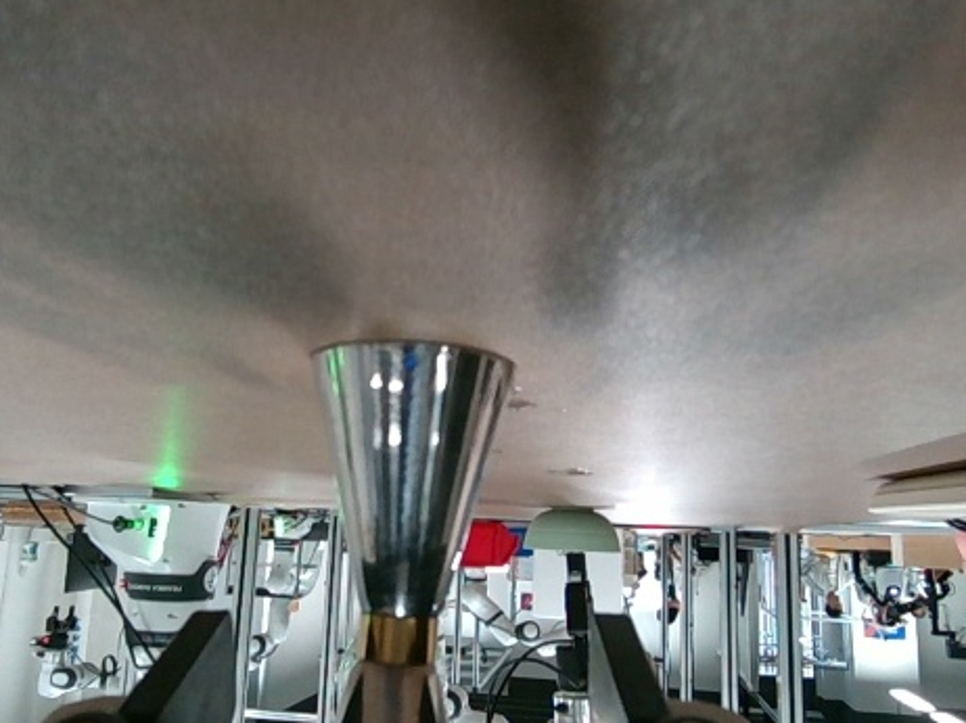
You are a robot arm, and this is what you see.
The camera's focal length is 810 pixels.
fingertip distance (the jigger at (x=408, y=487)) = 4.3 cm
